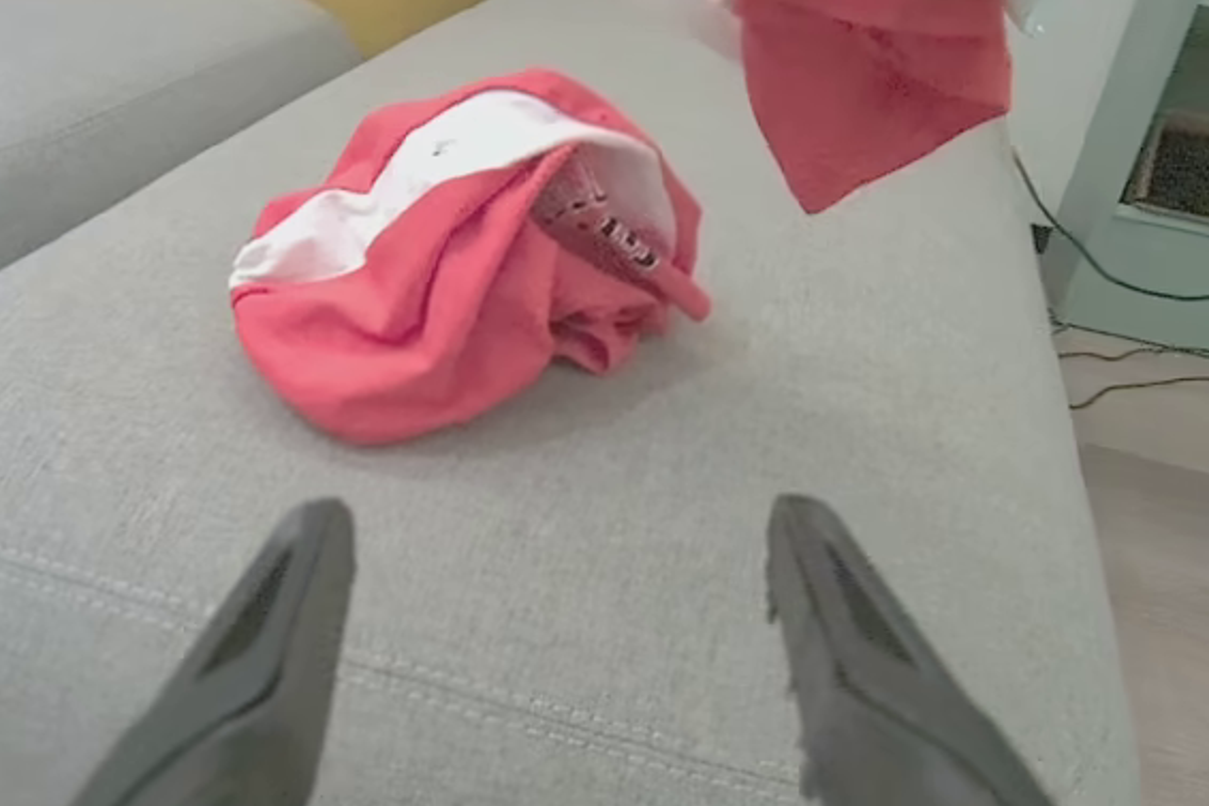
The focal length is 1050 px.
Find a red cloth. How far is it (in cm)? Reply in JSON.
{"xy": [483, 257], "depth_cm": 35.7}
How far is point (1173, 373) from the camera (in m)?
1.313
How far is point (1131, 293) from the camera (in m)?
1.368
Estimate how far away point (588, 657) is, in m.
0.339
